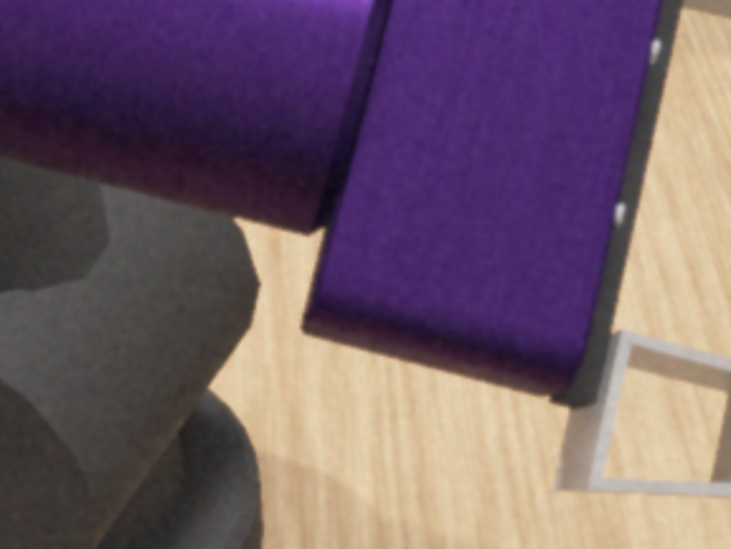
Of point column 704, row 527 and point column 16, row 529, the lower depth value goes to point column 16, row 529.
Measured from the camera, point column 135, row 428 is 51.4 centimetres away.
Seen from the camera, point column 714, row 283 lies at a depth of 72.0 centimetres.
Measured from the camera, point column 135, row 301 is 51.8 centimetres away.
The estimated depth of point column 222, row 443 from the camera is 60.7 centimetres.
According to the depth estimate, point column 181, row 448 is 60.5 centimetres from the camera.
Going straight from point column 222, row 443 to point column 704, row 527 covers 17.0 centimetres.
